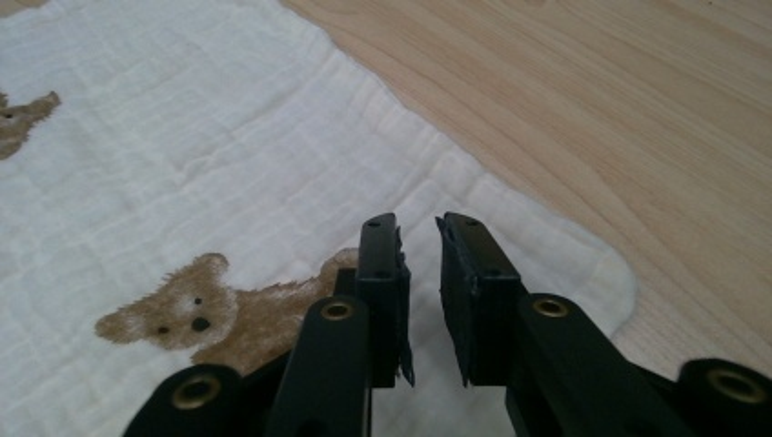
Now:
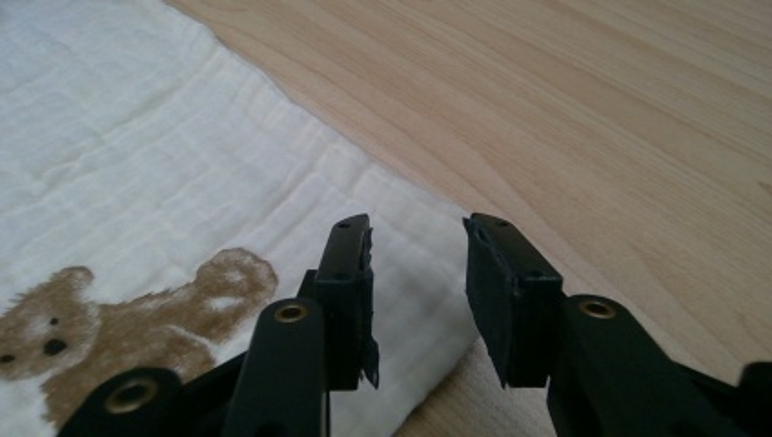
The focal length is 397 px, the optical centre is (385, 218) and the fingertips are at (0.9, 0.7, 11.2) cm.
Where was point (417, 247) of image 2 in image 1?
[530, 260]
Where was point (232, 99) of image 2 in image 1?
[348, 102]
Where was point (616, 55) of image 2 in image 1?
[747, 67]
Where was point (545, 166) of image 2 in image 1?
[663, 186]
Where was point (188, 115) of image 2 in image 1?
[307, 116]
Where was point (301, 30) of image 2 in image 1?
[412, 34]
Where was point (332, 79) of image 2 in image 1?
[444, 85]
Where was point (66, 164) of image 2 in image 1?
[203, 158]
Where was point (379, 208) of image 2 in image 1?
[494, 219]
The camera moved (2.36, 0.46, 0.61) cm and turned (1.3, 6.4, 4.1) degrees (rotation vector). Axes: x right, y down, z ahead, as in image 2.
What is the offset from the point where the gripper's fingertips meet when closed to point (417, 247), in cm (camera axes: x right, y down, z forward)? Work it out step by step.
In image 1: (530, 260)
Lens distortion: small
Corrected for the turn = (530, 260) rotated by (-1.3, -6.4, -4.1) degrees = (485, 259)
Shift in x = 485 − 417 = 68 px
Pixels from centre = 485 − 385 = 100 px
Depth = (focal length × move right − pixels from centre × move ahead) / shift = (397 × 2.36 − 100 × 0.61) / 68 = (936.92 − 61) / 68 = 875.92 / 68 = 12.9 cm
Right of the camera = (x − centre x) × depth / focal length = (417 − 385) × 12.9 / 397 = 1.0 cm
Down from the camera = (y − centre y) × depth / focal length = (247 − 218) × 12.9 / 397 = 0.9 cm
Offset = (right, down, depth) − fingertips = (1.0, 0.9, 12.9) − (0.9, 0.7, 11.2) = (0.1, 0.2, 1.7) cm
Between the fingers? maybe
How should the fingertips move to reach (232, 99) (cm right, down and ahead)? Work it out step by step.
In image 1: (348, 102)
Lens distortion: small
Corrected for the turn = (348, 102) rotated by (-1.3, -6.4, -4.1) degrees = (295, 114)
Shift in x = 295 − 232 = 63 px
Pixels from centre = 295 − 385 = -90 px
Depth = (focal length × move right − pixels from centre × move ahead) / shift = (397 × 2.36 − (-90) × 0.61) / 63 = (936.92 − (-54.9)) / 63 = 991.82 / 63 = 15.7 cm
Right of the camera = (x − centre x) × depth / focal length = (232 − 385) × 15.7 / 397 = -6.1 cm
Down from the camera = (y − centre y) × depth / focal length = (99 − 218) × 15.7 / 397 = -4.7 cm
Offset = (right, down, depth) − fingertips = (-6.1, -4.7, 15.7) − (0.9, 0.7, 11.2) = (-7.0, -5.4, 4.5) cm
Between the fingers? no
